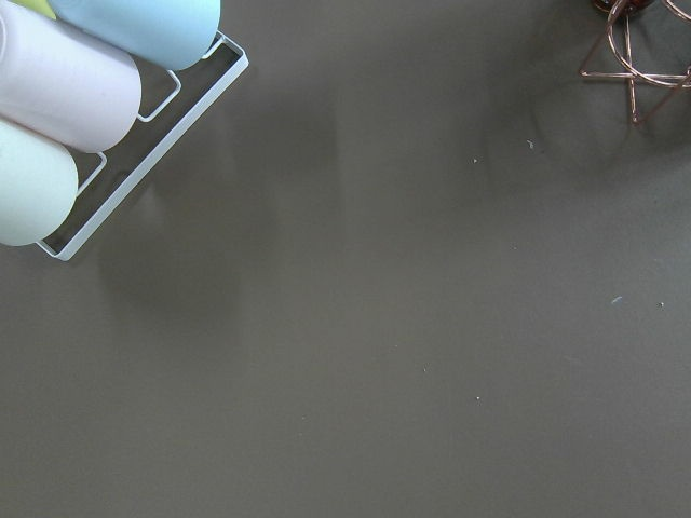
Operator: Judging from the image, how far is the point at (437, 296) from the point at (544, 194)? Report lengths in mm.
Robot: roughly 118 millimetres
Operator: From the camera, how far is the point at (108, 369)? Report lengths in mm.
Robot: roughly 384 millimetres
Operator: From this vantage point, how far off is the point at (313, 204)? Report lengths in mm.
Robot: roughly 403 millimetres
